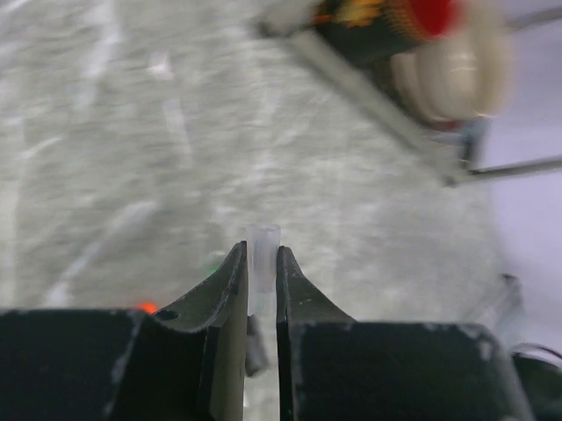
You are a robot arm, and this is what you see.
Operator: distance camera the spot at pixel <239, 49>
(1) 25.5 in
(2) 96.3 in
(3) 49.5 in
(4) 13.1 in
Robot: (4) 13.1 in
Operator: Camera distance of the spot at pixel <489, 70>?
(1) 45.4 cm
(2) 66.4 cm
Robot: (1) 45.4 cm
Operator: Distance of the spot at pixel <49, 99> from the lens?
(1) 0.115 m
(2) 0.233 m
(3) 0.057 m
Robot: (2) 0.233 m
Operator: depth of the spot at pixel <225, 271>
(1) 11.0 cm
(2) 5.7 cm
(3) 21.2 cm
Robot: (1) 11.0 cm
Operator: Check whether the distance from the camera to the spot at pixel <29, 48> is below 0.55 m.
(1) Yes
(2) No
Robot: (1) Yes
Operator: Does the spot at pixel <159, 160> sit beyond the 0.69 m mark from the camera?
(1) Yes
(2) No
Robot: (2) No
